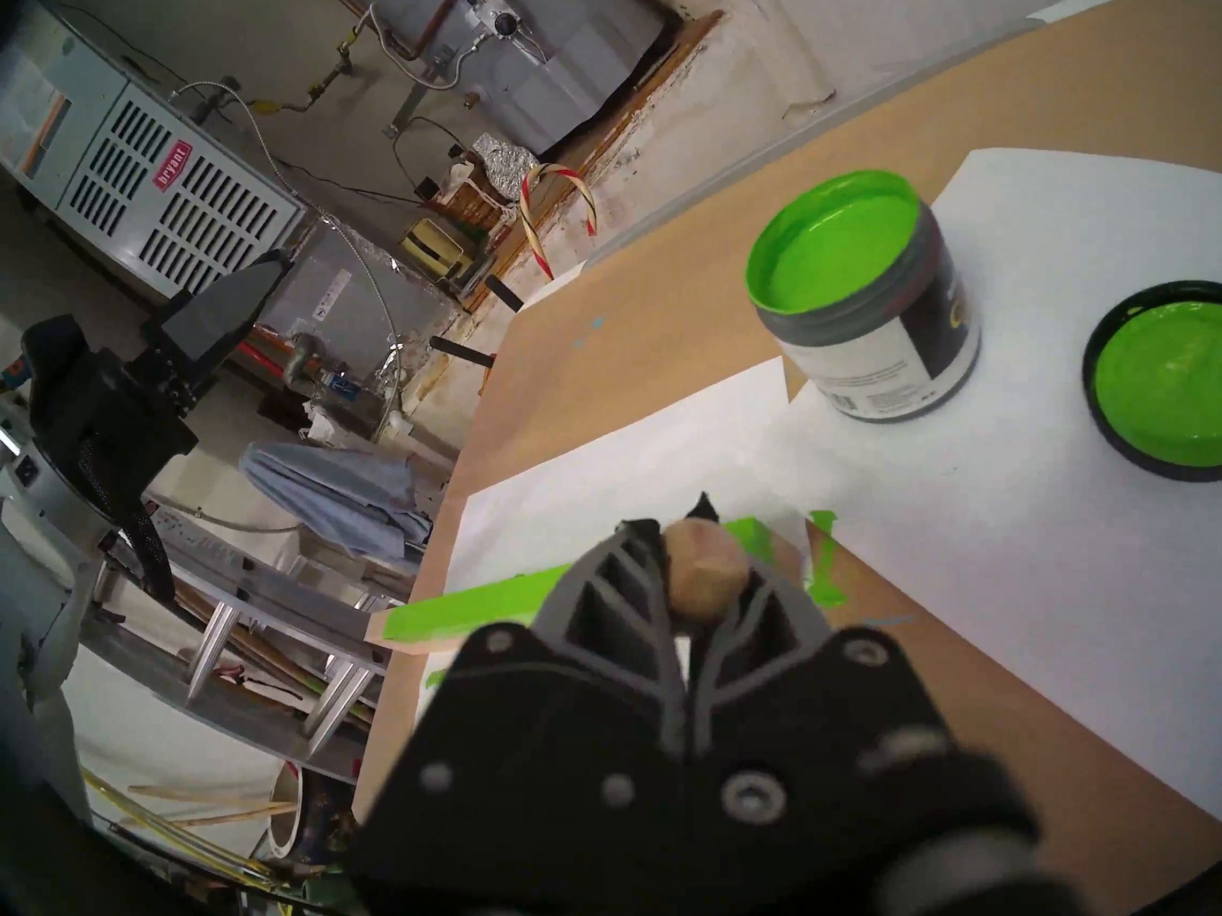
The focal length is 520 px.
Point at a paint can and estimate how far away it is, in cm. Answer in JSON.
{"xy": [854, 283], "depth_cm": 16.5}
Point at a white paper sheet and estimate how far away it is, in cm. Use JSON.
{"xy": [1159, 659], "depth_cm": 11.5}
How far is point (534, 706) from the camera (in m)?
0.063
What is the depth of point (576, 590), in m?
0.093
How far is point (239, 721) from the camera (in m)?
0.947
